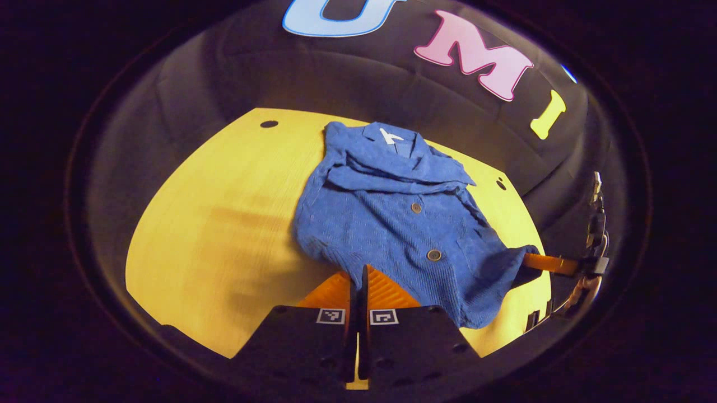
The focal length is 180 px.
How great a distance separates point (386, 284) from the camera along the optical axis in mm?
108

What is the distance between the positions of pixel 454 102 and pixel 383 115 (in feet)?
0.705

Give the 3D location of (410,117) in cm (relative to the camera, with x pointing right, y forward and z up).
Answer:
(15.5, 44.5, 29.1)

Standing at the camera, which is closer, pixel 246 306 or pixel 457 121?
pixel 246 306

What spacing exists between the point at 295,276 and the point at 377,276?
120 millimetres

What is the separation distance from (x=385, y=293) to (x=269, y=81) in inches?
22.19

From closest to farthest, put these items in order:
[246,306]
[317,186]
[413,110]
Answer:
[246,306], [317,186], [413,110]

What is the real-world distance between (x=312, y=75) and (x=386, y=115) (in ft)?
0.790

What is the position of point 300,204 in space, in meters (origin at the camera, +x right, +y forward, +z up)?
(-0.082, 0.250, 0.003)

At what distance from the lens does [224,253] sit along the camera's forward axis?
18.2cm

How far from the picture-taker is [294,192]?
270 millimetres

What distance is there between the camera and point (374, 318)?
0.224 feet

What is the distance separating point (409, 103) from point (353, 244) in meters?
0.438

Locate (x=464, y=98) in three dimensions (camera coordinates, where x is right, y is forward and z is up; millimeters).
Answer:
(298, 348, 339)

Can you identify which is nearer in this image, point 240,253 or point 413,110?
point 240,253

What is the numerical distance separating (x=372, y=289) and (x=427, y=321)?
0.045 meters

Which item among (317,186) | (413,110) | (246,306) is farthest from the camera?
(413,110)

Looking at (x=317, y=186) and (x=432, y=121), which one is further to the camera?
(x=432, y=121)

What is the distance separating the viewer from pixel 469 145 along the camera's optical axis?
0.501 metres

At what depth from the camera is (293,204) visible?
0.840 feet

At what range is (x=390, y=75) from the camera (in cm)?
32.4

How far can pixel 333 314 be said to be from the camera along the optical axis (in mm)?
71

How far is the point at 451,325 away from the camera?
0.182 ft
